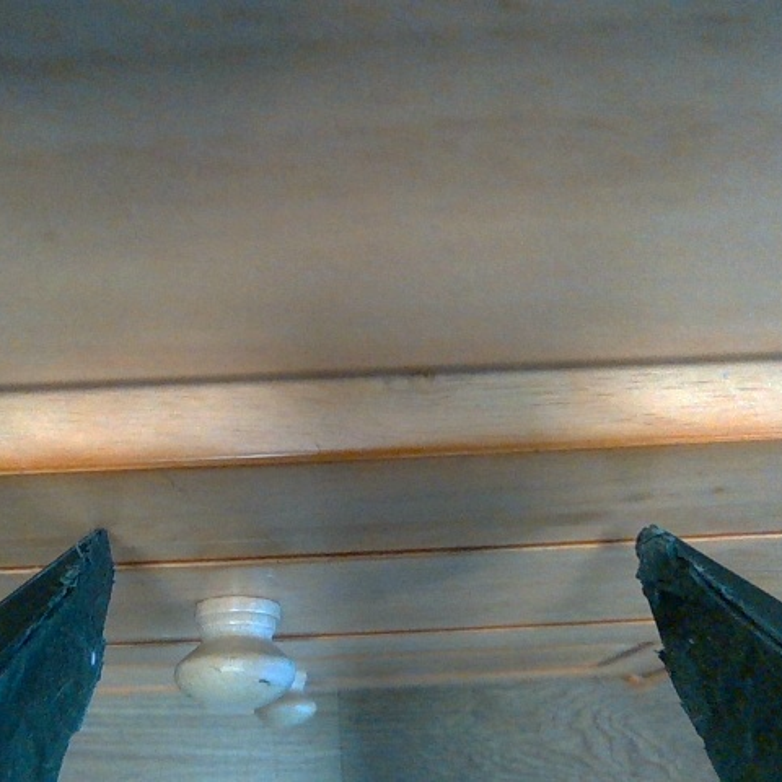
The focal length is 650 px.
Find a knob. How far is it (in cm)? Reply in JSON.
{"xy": [233, 654], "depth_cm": 11.4}
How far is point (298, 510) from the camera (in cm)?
8.8
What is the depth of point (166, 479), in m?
0.081
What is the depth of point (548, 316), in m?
0.070
